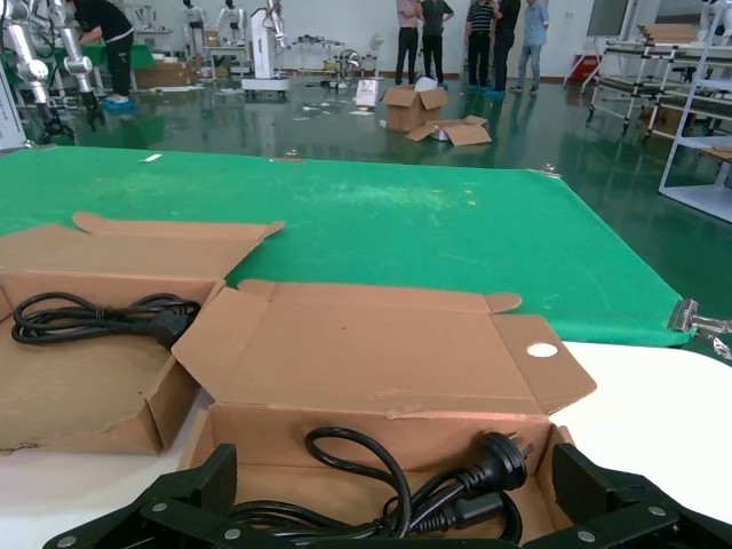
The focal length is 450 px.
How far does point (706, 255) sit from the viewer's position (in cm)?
202.5

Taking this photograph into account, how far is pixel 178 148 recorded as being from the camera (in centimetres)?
325.8

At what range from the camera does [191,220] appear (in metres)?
0.67

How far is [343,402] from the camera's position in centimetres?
31.8

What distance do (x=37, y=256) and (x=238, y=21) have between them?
621.1cm

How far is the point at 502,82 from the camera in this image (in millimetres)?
4885

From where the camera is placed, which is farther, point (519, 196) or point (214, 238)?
point (519, 196)

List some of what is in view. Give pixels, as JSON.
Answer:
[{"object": "cords", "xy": [493, 464]}]

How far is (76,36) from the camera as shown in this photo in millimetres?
2323

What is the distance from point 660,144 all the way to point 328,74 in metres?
3.89

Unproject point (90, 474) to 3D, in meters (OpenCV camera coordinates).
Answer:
(-0.196, 0.140, 0.314)

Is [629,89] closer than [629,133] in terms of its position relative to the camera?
Yes

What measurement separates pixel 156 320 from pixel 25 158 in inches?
30.72

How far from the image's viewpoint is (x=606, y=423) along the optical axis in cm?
37.1

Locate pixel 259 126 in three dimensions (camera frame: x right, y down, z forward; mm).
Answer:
(-951, -1310, 3896)

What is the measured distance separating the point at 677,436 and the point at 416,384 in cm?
22.1

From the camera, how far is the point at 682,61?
3.28 meters

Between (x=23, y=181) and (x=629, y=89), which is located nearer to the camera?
(x=23, y=181)
